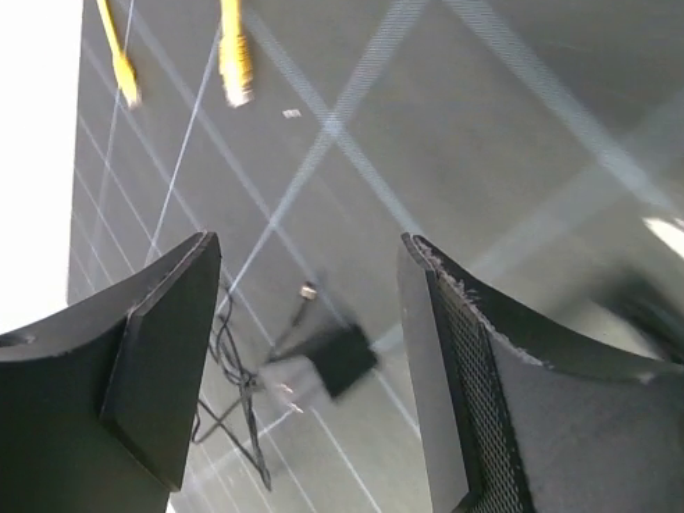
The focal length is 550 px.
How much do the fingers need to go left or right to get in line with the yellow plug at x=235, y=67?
4.8 cm left

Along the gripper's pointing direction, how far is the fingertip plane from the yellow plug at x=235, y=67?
18.9 cm

